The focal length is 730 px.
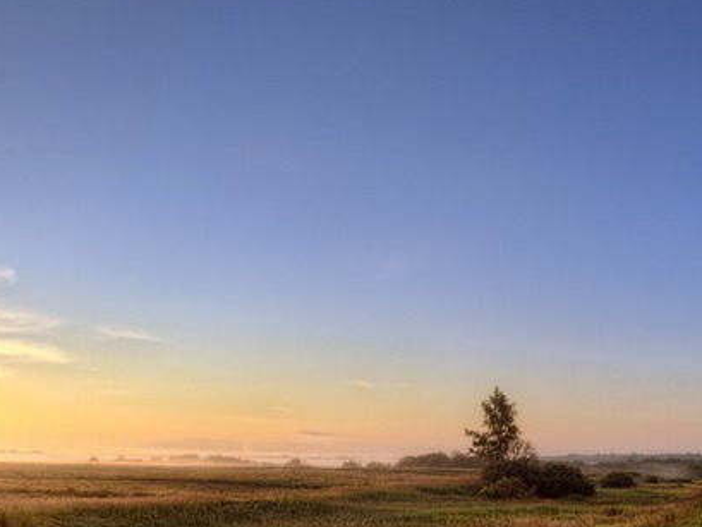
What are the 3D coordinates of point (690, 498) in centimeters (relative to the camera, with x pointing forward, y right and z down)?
(5153, 2481, 1754)

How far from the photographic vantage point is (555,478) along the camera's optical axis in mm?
64089

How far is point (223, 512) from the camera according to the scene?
126 ft

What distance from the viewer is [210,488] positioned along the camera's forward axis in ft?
207

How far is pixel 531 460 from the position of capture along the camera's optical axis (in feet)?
226

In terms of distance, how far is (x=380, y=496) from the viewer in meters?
55.8

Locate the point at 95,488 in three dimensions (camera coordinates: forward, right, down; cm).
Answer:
(6148, -2210, 1992)

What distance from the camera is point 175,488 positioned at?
64.8m

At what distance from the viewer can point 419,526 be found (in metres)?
36.0

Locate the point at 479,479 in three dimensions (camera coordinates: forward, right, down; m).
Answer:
(71.73, 13.04, 22.42)

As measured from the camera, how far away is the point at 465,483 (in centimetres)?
7396

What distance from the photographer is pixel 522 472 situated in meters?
65.4
